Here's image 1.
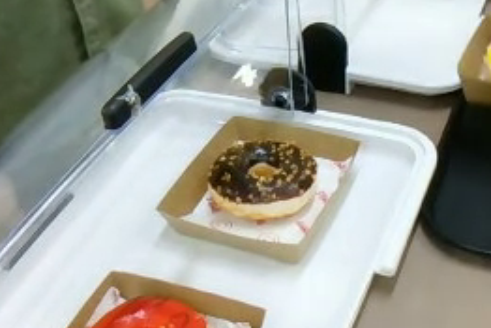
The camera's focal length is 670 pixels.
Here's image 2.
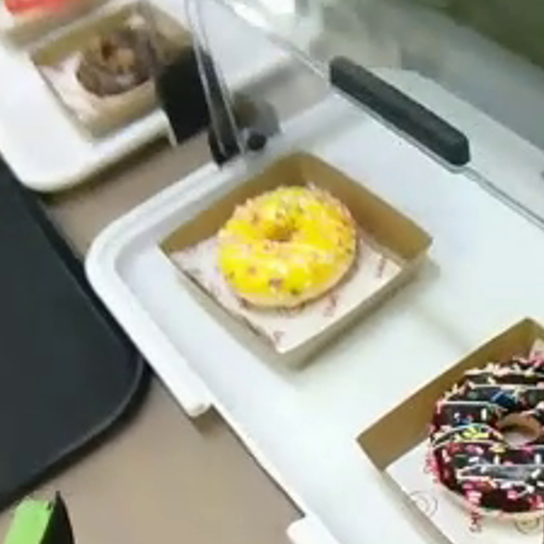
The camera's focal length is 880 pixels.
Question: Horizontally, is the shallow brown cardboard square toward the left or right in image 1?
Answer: right

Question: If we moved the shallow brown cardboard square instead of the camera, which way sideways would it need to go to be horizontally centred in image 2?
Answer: left

